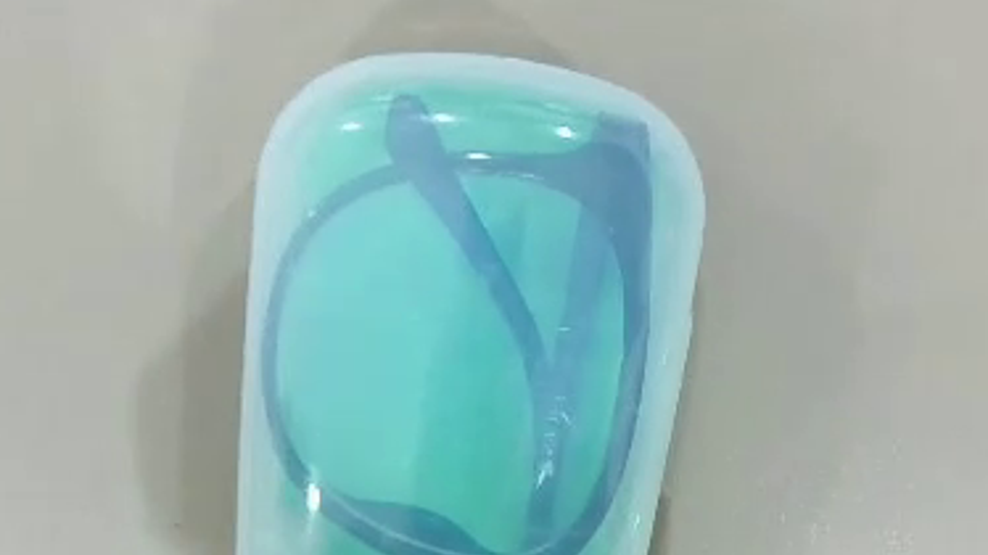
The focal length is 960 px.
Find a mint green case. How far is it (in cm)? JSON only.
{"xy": [476, 225], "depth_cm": 12.2}
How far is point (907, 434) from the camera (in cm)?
16.7
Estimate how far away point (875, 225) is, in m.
0.15
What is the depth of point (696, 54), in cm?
14.5
